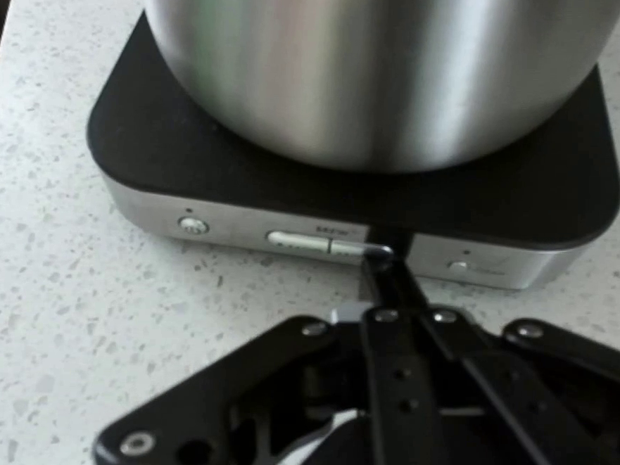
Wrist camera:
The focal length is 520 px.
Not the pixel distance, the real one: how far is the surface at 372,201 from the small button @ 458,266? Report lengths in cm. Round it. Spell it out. four centimetres
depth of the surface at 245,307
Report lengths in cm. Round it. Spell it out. eighteen centimetres
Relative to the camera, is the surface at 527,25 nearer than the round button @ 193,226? yes
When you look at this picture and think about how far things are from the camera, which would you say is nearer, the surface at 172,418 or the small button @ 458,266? the surface at 172,418
